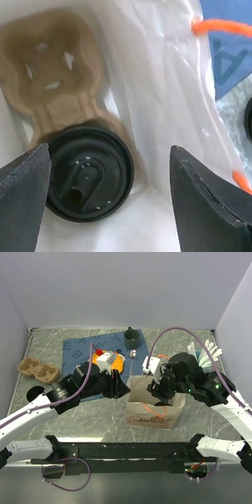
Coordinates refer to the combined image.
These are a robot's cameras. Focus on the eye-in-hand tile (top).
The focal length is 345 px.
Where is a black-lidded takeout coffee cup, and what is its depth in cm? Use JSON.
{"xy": [88, 176], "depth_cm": 30.0}
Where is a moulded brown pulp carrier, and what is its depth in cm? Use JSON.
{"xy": [44, 70], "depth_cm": 35.5}
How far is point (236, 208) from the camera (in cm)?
8.2
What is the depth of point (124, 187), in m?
0.308
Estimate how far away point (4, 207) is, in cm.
9.4
